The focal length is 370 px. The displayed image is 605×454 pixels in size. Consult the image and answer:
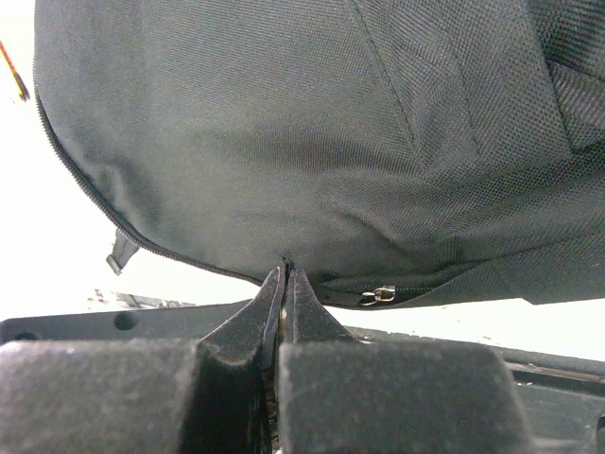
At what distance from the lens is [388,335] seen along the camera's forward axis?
28.2 centimetres

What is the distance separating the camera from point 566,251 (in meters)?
0.115

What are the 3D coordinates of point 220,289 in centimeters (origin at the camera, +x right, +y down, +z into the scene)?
(-9.2, 6.5, 40.2)

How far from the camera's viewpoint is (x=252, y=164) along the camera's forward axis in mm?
189

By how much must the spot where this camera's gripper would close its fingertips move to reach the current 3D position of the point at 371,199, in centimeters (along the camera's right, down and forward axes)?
(3.4, -3.3, 1.2)

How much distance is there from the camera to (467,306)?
0.764ft

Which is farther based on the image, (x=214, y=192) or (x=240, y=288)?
(x=240, y=288)

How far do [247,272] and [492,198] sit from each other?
13.9 cm

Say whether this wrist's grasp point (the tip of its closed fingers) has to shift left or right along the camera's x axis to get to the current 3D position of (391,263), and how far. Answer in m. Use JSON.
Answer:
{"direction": "right", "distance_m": 0.044}

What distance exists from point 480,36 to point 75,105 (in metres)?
0.201

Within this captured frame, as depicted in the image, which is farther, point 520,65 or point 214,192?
point 214,192

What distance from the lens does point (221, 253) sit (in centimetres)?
22.0

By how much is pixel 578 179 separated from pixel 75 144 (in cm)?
23.2

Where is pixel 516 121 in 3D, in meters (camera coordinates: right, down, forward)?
(0.060, -0.031, 0.105)

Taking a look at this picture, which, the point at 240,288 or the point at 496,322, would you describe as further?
the point at 240,288

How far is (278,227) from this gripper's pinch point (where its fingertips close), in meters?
0.053

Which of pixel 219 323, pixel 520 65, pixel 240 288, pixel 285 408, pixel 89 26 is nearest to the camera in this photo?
pixel 285 408

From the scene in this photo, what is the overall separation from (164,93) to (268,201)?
7.8cm

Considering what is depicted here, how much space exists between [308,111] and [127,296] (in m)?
0.532

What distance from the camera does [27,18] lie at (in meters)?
0.428

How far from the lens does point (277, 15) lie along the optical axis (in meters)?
0.153

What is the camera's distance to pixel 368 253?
0.171 meters

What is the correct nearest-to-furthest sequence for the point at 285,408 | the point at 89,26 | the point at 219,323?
1. the point at 285,408
2. the point at 219,323
3. the point at 89,26

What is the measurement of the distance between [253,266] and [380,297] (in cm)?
7.9

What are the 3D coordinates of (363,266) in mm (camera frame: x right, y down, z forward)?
(27, 17, 176)

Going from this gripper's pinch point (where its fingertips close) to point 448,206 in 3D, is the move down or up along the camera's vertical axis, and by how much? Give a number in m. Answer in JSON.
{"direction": "up", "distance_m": 0.028}

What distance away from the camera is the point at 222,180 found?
20.1cm
